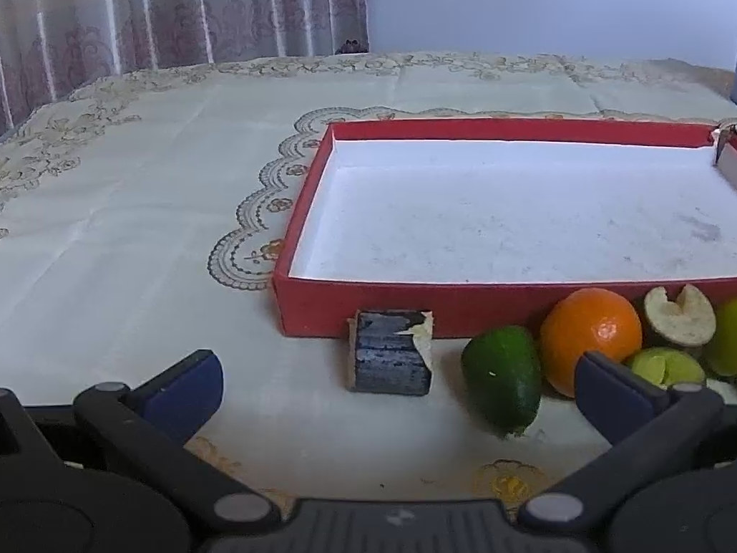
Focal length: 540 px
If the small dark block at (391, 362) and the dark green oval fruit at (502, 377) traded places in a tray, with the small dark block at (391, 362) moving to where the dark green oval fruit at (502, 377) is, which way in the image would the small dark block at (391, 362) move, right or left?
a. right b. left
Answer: a.
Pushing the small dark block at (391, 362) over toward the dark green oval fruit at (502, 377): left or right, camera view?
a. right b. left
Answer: a.
